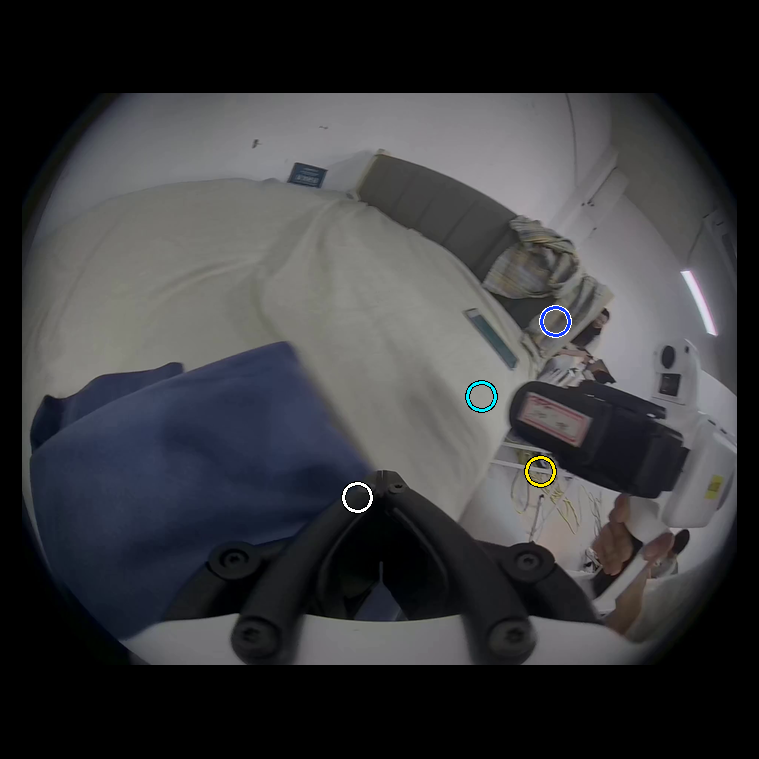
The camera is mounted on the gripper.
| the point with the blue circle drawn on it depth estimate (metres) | 0.437 |
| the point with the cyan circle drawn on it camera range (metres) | 0.269 |
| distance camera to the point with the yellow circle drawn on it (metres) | 0.861 |
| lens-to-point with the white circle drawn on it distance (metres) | 0.081 |
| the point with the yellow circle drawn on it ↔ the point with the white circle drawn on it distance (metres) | 1.255 |
